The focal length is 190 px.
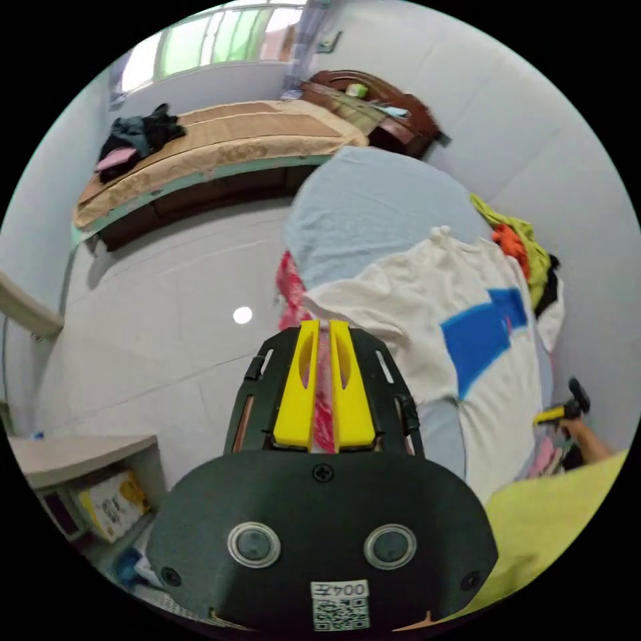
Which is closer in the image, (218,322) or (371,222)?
(371,222)

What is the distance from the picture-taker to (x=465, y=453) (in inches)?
9.47

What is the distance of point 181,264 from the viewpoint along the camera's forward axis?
102.0cm

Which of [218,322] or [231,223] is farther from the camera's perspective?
[231,223]

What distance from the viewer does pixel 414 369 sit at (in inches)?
9.97

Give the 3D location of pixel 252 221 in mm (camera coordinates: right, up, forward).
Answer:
(-541, 798, 1252)

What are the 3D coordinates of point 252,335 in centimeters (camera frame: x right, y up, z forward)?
(-40.1, -5.4, 103.2)

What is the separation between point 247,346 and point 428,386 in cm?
95.6

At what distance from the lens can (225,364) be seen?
0.943m

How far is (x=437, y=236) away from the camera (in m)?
0.356

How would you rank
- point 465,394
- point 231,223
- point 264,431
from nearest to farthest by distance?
point 264,431, point 465,394, point 231,223

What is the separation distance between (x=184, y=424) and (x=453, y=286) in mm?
1287

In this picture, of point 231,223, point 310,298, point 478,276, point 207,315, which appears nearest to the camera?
point 310,298

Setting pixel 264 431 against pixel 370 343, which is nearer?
pixel 264 431

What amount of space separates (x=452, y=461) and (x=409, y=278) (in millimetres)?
338

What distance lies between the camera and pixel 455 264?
0.371 metres

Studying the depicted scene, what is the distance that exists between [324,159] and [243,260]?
992 mm

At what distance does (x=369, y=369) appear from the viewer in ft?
0.284

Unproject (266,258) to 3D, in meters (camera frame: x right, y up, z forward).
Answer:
(-0.381, 0.460, 1.197)

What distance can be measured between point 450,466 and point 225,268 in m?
1.369

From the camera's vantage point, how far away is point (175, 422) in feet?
2.512

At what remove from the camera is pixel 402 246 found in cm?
33.3

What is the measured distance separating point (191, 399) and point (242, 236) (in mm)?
1117
